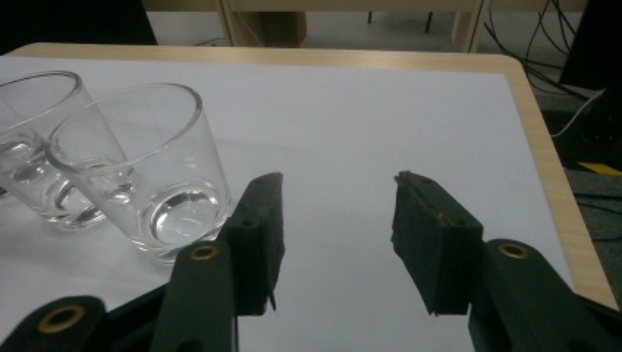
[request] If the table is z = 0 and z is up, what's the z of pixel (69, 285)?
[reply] 0.000 m
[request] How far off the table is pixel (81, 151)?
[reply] 0.069 m
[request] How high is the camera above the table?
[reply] 0.167 m
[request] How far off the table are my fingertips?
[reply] 0.083 m
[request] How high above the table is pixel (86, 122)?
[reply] 0.079 m
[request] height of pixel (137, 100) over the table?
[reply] 0.079 m
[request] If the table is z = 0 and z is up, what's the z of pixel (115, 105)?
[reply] 0.080 m
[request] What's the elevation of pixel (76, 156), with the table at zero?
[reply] 0.070 m
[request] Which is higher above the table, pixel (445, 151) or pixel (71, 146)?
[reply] pixel (71, 146)
